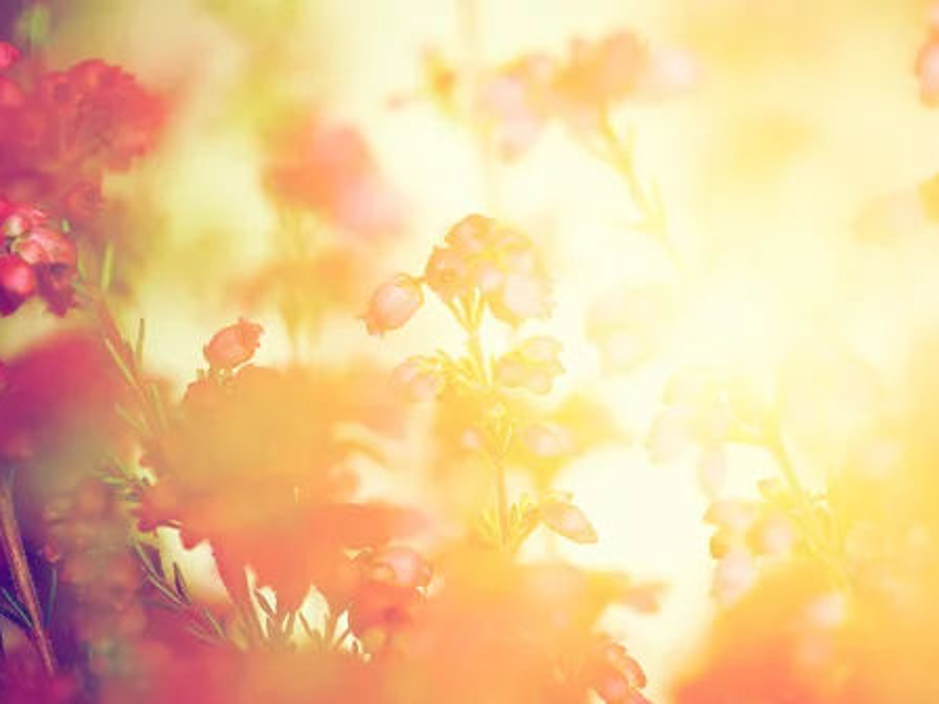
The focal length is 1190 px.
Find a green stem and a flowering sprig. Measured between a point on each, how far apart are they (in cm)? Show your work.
Green stem: at (489, 447), depth ~ 14.1 cm
Flowering sprig: at (481, 374), depth ~ 13.9 cm
Difference across the image ~ 0.9 cm
Depth difference = 14.1 - 13.9 = 0.2 cm
Straight-line distance = sqrt(difference across the image**2 + depth difference**2) = sqrt(0.9**2 + 0.2**2) = 0.9 cm
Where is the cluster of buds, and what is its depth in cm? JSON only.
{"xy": [566, 86], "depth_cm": 13.7}
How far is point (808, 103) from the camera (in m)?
0.15
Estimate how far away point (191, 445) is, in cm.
14.7
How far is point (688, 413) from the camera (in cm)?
13.6
